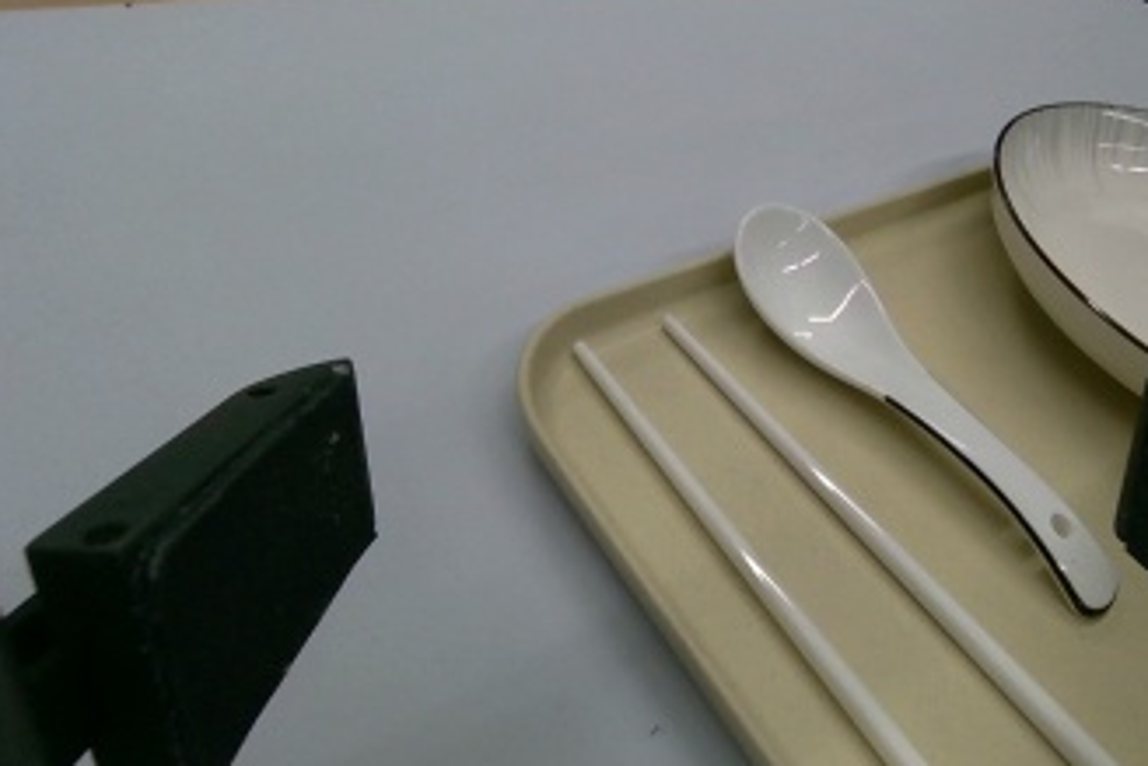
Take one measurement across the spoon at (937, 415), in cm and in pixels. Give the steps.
Physical span: about 13.4 cm
Opposite edges: (742, 220), (1115, 593)
Apparent span = sqrt((1115 - 742)^2 + (593 - 220)^2) = 528 px
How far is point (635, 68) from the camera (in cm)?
32.1
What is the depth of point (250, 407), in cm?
7.7
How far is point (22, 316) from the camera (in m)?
0.18
